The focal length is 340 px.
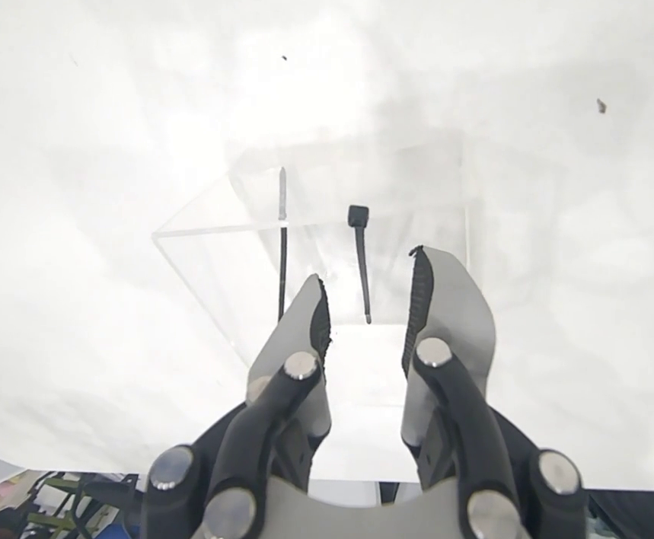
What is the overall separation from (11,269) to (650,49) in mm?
298

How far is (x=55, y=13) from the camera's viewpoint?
0.118 meters

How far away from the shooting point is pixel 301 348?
9.7 centimetres

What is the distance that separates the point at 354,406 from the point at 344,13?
21.8cm

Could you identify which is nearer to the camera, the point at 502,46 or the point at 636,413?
the point at 502,46

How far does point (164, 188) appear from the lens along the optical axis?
15.3cm

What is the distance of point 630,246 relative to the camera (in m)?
0.102

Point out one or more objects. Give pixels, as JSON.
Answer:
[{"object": "boxed zip tie", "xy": [362, 259]}]

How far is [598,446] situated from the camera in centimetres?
18.2

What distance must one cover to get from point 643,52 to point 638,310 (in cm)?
9.7

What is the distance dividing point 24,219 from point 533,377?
262 mm

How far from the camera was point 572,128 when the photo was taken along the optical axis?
8.7 centimetres

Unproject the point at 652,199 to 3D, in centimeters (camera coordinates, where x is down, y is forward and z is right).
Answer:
(-2.3, 9.0, 10.4)

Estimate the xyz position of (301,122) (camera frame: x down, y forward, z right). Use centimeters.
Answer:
(-4.8, 11.5, -0.7)

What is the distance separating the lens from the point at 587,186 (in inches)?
3.75

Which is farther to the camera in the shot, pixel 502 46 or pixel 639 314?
pixel 639 314

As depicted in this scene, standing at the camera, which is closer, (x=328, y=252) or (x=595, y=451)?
(x=328, y=252)

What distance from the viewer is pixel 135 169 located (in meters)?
0.151
